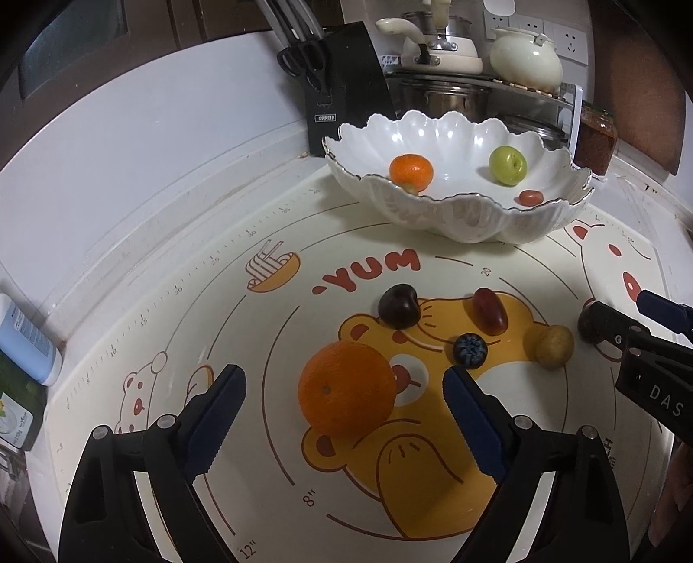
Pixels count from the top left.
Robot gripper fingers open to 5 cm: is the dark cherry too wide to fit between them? no
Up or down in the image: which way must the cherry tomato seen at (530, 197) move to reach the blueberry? down
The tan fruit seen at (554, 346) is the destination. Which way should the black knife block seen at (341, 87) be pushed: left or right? right
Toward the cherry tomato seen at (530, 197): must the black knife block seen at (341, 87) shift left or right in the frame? right
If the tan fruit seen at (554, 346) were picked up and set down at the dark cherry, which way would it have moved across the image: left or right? left
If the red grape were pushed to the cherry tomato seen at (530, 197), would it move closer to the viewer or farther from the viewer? farther
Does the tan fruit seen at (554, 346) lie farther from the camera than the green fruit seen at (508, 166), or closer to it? closer
